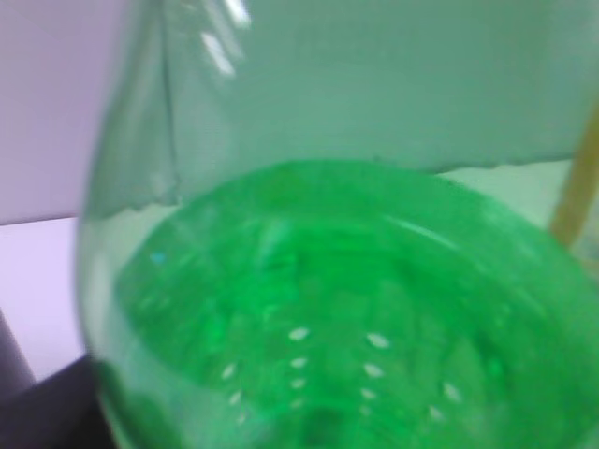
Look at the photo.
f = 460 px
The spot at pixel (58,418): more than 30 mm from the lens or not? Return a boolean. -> true
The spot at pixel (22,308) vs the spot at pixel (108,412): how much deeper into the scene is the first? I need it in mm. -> 113 mm
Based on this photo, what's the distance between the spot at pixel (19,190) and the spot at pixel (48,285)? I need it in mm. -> 79 mm
